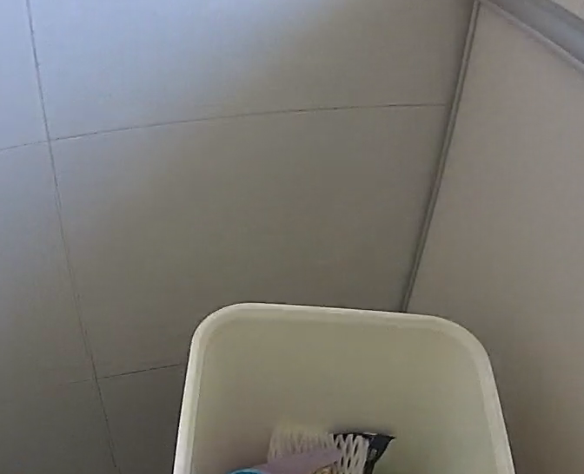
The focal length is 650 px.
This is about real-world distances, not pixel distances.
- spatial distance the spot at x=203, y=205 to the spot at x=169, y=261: 6 cm.
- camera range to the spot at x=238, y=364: 45 cm.
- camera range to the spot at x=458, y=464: 41 cm.
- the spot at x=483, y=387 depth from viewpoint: 40 cm.
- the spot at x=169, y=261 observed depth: 54 cm.
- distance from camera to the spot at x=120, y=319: 56 cm.
